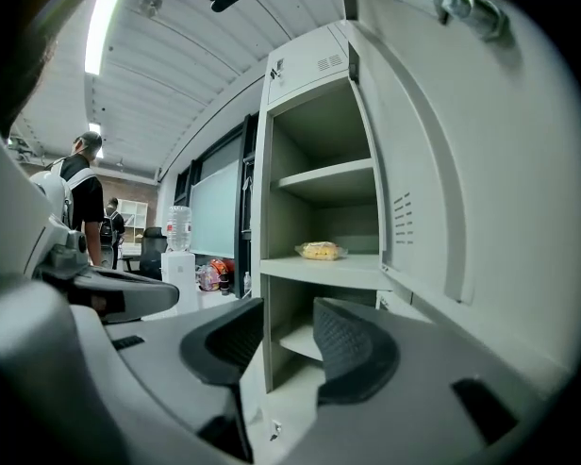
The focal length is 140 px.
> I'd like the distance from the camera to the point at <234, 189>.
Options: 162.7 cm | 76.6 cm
162.7 cm
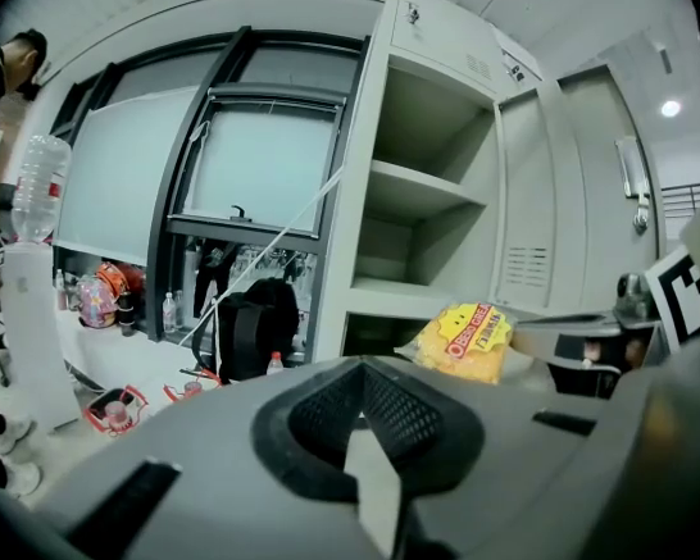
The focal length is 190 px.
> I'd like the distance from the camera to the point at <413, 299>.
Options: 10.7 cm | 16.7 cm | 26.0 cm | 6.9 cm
26.0 cm
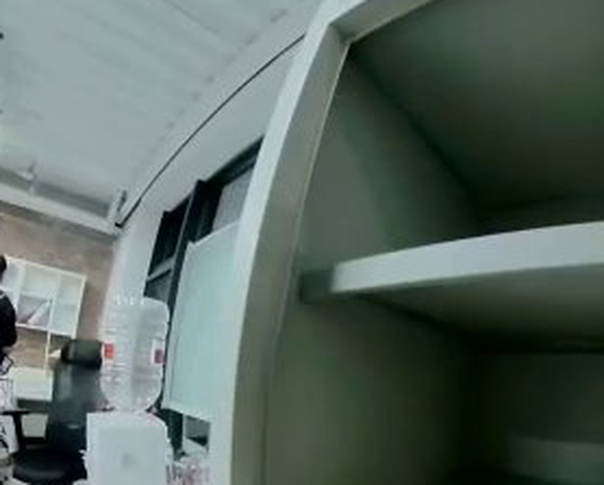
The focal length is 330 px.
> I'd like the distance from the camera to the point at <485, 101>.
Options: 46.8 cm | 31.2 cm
31.2 cm
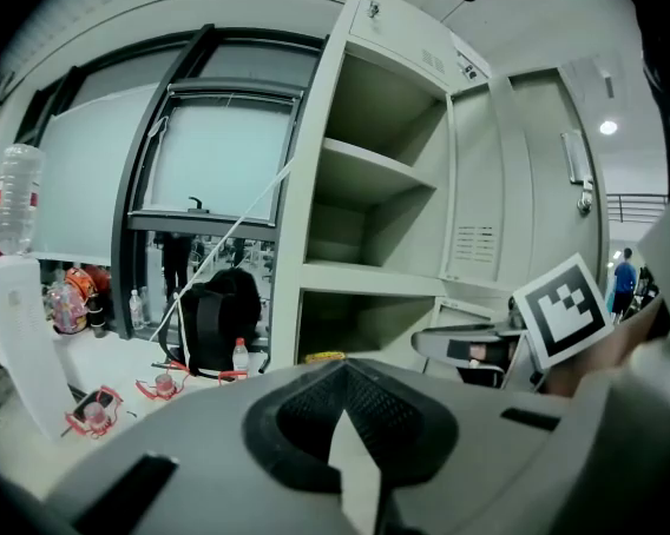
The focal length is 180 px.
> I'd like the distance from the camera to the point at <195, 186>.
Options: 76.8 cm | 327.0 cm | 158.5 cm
76.8 cm
